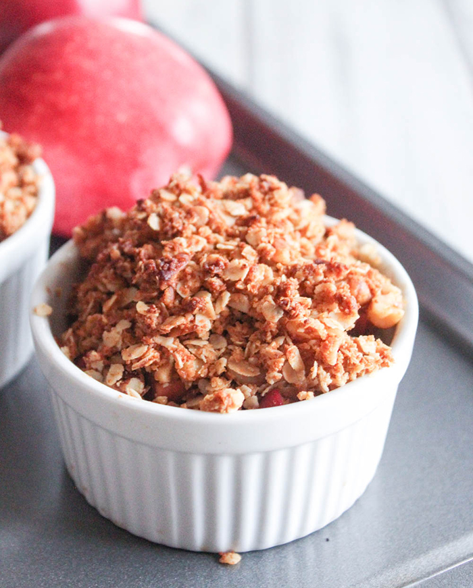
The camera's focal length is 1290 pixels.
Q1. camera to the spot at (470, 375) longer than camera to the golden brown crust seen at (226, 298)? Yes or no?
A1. yes

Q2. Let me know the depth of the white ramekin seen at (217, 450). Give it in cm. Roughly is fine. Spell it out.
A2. thirty centimetres

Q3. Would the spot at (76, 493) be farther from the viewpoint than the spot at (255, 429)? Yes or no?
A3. yes

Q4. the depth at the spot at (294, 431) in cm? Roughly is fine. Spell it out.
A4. thirty centimetres

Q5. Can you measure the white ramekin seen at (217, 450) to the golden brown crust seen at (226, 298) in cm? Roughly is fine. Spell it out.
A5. four centimetres

